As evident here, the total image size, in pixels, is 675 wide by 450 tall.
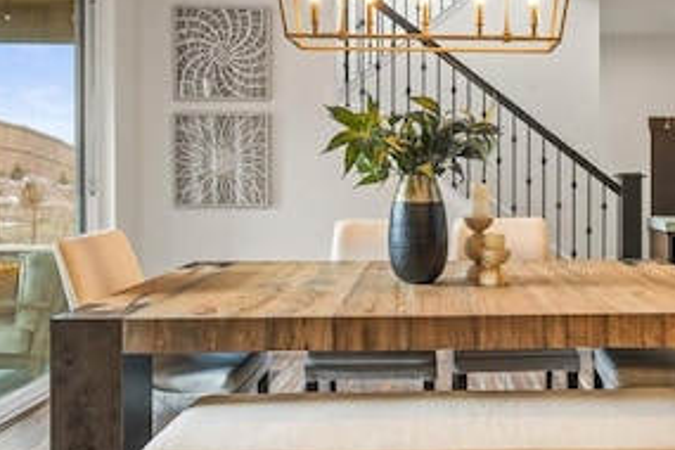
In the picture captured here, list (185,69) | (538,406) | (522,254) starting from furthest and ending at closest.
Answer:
(185,69)
(522,254)
(538,406)

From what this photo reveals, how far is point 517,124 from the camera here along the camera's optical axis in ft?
20.0

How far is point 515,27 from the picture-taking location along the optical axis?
632 cm

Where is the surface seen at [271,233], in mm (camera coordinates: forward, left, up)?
(4966, 382, -42)

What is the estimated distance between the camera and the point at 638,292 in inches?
90.9

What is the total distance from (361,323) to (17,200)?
7.91 ft

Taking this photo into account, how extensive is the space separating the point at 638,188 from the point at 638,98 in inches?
133

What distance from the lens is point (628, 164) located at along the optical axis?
27.1 ft

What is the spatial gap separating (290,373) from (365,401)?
2277 mm

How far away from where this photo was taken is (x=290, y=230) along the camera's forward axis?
496 cm

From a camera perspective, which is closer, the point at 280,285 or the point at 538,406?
the point at 538,406

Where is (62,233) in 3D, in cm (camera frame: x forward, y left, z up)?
(436, 139, -3)

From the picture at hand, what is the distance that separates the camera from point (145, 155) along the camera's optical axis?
500cm

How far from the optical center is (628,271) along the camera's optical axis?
281cm

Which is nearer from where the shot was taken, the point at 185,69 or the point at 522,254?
the point at 522,254

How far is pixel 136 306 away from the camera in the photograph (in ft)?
7.65

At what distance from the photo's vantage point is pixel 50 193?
420 centimetres

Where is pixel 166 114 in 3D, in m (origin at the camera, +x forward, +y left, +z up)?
(4.96, 1.01, 0.69)

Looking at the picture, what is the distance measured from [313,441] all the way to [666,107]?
745 cm

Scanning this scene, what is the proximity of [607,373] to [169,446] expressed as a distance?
1444 mm

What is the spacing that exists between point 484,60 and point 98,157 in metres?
3.17

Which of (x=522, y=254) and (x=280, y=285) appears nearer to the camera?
(x=280, y=285)

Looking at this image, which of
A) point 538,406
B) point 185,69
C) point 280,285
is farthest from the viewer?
point 185,69
